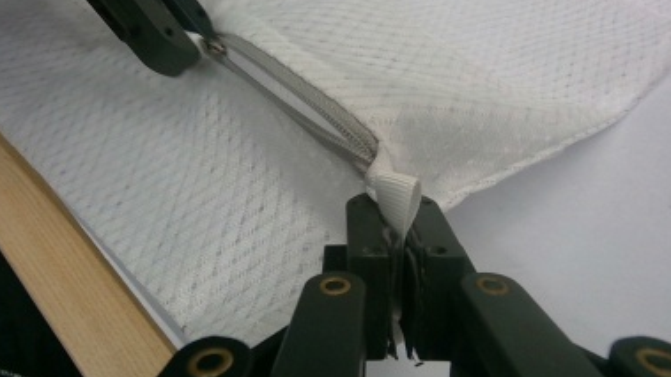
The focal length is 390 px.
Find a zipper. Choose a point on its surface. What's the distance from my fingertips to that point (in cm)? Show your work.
Where the fingertips would meet: pixel (385, 225), depth ≈ 11.2 cm
Zipper: pixel (316, 110), depth ≈ 13.8 cm
Ahead = object depth − fingertip depth = 13.8 − 11.2 = 2.6 cm
Right of the fingertips ≈ -2.3 cm
Down from the fingertips ≈ -4.0 cm
Straight-line distance = √(ahead² + right² + down²) = √(2.6² + (-2.3)² + (-4.0)²) = 5.3 cm
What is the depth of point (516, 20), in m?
0.224
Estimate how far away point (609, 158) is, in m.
0.190
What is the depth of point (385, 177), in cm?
9.3
